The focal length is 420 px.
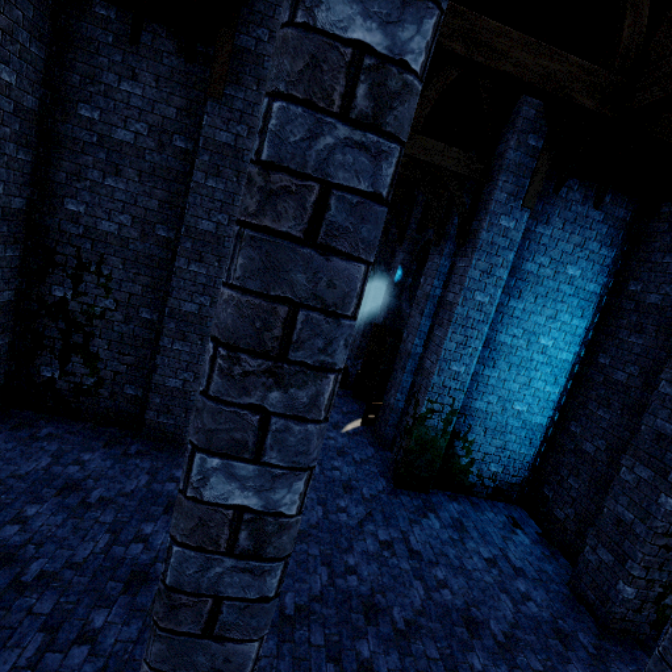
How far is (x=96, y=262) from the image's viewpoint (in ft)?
25.8

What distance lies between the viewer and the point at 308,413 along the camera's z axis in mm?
1552

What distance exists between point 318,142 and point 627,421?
839 centimetres

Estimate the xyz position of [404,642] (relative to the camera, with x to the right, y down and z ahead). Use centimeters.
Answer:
(88, 390, 518)

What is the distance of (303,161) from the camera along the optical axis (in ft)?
4.51

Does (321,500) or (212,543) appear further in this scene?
(321,500)

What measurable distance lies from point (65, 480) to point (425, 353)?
7.41 m

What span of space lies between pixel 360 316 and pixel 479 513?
10639 mm

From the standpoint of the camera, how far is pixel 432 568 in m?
6.69

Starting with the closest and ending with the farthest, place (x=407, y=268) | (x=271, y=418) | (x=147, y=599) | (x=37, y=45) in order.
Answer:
(x=271, y=418), (x=147, y=599), (x=37, y=45), (x=407, y=268)

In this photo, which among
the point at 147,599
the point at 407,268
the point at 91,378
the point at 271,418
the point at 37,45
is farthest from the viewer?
the point at 407,268

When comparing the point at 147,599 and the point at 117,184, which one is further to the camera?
the point at 117,184

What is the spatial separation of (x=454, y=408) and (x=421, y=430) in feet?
2.74

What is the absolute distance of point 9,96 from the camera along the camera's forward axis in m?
6.46

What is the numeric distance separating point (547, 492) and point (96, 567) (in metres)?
8.46

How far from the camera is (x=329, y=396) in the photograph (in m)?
1.57

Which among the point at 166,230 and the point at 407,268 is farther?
the point at 407,268

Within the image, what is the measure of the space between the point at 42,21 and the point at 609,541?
1201 centimetres

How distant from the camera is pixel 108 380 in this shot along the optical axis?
8.31 m

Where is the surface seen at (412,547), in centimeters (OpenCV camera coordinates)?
(134, 369, 714)

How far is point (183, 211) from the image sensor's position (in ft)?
25.5

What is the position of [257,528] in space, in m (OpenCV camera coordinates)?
(-0.30, 0.75, 1.63)

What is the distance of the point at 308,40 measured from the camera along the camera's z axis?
131cm
